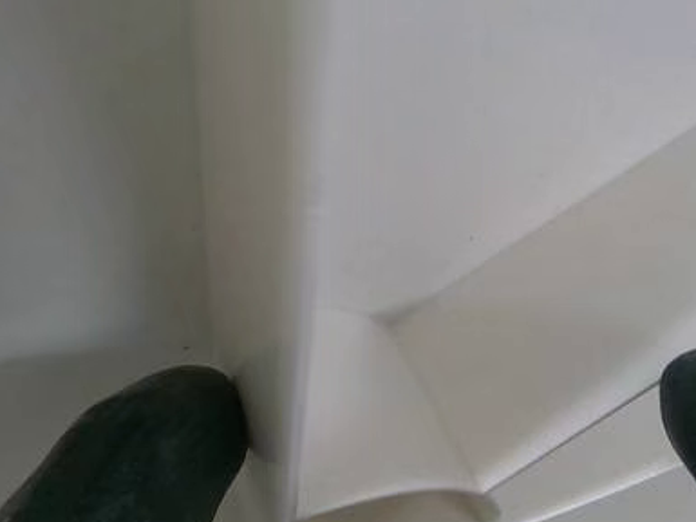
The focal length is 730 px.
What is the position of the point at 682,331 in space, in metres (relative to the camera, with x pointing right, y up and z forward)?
(0.053, -0.011, 0.112)

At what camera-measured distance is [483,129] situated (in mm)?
112

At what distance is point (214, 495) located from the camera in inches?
3.41

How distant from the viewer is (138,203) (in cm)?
9.1

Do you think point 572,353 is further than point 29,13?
Yes

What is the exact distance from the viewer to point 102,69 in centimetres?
7.9

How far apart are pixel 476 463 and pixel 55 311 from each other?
0.061 metres

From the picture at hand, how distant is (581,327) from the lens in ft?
0.375

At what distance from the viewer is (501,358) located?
0.372 ft

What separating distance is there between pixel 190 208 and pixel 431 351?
0.046m

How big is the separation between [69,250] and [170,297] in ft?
0.048

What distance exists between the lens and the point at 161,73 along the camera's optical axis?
0.270ft

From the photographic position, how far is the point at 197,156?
0.297ft

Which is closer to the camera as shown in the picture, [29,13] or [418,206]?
[29,13]

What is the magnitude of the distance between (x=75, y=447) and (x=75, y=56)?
3.9 centimetres

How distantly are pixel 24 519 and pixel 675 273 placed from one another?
0.334 feet

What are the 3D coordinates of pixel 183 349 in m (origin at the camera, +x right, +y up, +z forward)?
(-0.024, -0.013, 0.107)

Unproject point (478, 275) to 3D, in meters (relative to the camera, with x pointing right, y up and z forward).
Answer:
(0.023, -0.003, 0.126)

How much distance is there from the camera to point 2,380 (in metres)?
0.098

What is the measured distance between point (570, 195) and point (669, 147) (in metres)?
0.024
